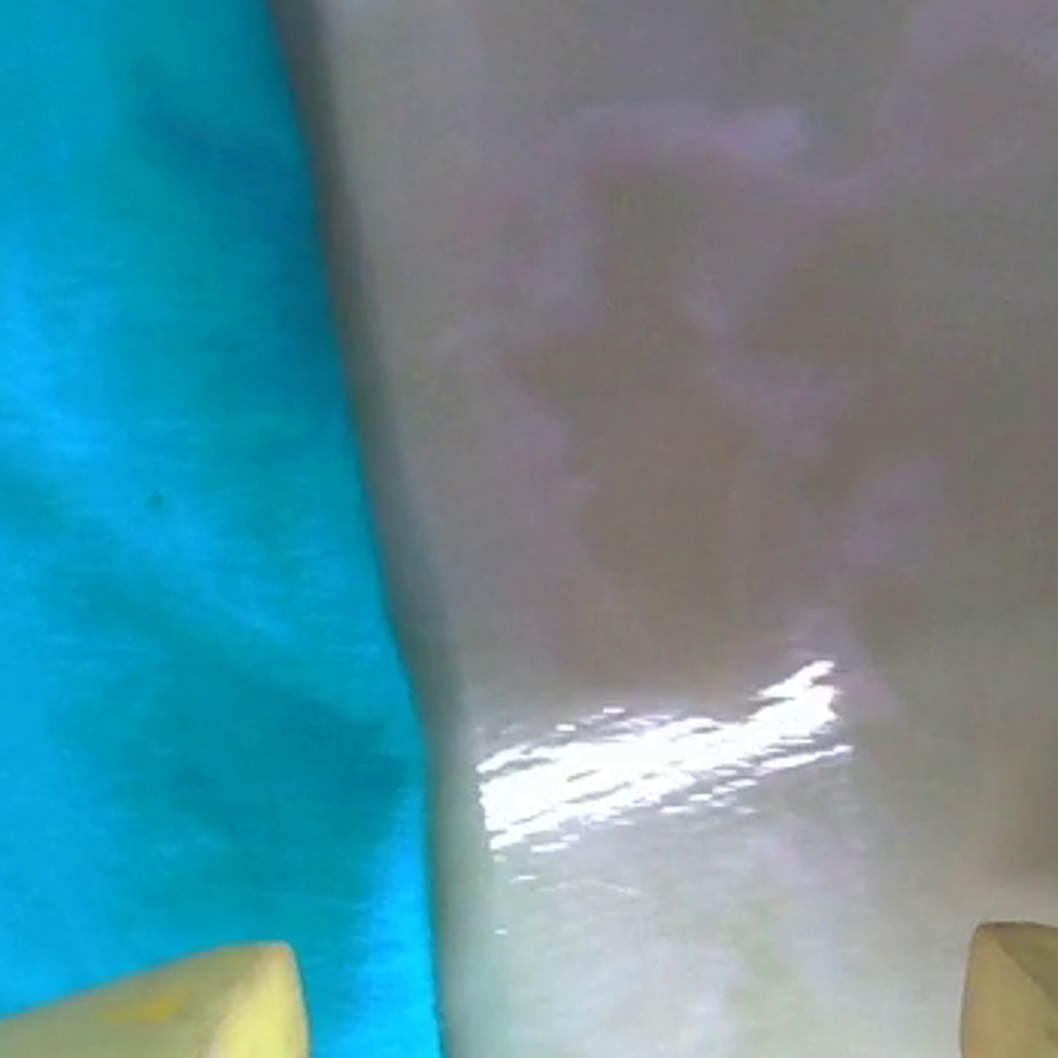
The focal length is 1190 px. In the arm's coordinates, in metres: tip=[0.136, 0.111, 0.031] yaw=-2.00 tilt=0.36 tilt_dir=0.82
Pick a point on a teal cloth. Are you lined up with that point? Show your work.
Teal cloth: pixel (28, 710)
Going straight down, the gripper lands at: (708, 840)
Gap right in the picture ≈ -0.077 m
Gap up in the picture ≈ 0.005 m
Picture right, in the arm's axes = (cos(yaw), sin(yaw)) = (cos(-2.00), sin(-2.00)) = (-0.416, -0.909)
Picture up, in the arm's axes = (-sin(yaw), cos(yaw)) = (0.909, -0.416)
Move = gap right × picture right + gap up × picture up = -0.077 × (-0.416, -0.909) + 0.005 × (0.909, -0.416) = (0.037, 0.068) m
New position = tip + move = (0.136, 0.111) + (0.037, 0.068) = (0.173, 0.179) m
Length of the move = √(0.037² + 0.068²) = 0.077 m
Lined up (within 0.02 m)? 0.077 ≥ 0.02, so no
